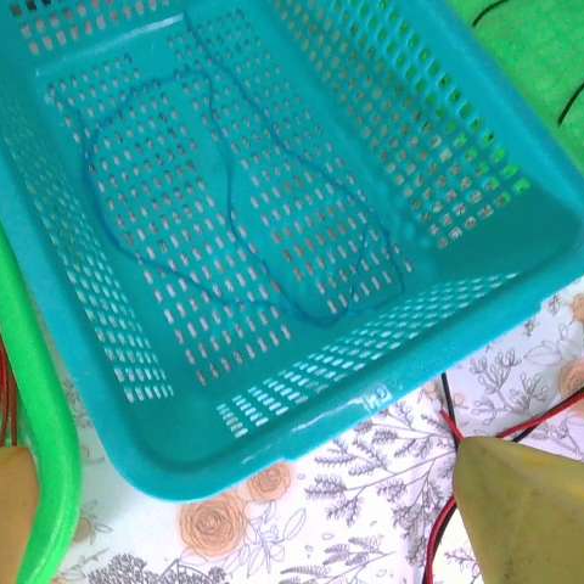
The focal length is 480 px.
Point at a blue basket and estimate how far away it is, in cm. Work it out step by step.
Location: (353, 365)
Opposite edges: (20, 267), (480, 44)
Apparent size = √((480 − 20)² + (267 − 44)²) = 511 px
Real size ≈ 26.3 cm
Distance = focal length × real size / apparent size = 480 × 26.3 / 511 = 24.7 cm
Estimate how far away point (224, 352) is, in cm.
30.7
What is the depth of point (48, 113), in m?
0.343
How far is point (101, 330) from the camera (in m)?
0.225
